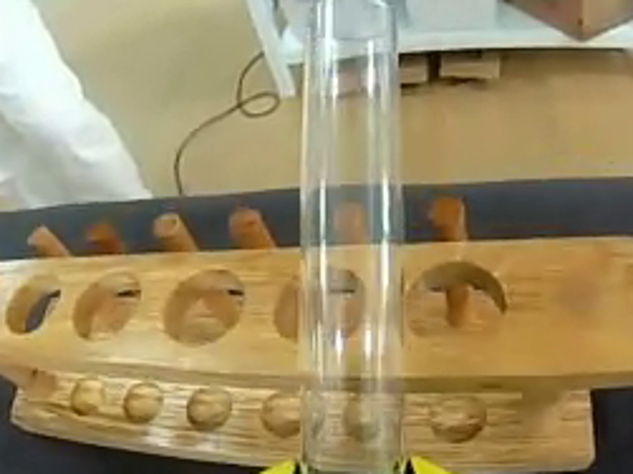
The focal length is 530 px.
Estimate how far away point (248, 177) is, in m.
1.42
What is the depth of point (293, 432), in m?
0.18
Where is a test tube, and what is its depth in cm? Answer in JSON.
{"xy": [354, 447], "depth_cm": 10.0}
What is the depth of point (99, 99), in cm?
185.9
